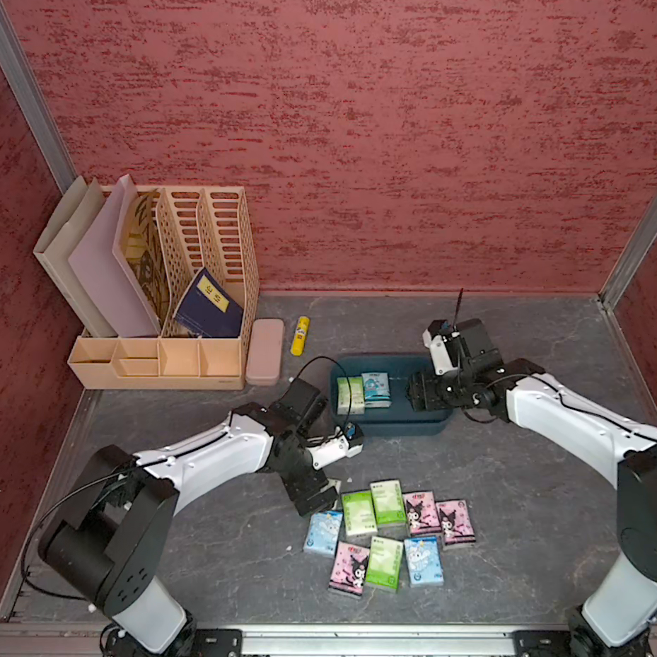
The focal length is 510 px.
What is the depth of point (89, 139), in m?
0.973
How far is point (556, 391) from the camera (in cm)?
61.5
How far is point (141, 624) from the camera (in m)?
0.570
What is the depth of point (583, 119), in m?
0.933
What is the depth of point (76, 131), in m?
0.956
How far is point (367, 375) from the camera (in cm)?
104.5
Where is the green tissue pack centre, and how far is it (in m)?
(387, 496), 0.886 m
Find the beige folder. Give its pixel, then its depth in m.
(73, 216), 0.931 m
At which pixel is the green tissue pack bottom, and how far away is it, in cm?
(385, 560), 82.2 cm
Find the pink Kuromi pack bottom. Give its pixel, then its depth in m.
(350, 563), 0.818 m
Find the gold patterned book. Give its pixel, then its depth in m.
(145, 252), 1.031 m
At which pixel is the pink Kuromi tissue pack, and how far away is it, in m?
(423, 518), 0.868 m
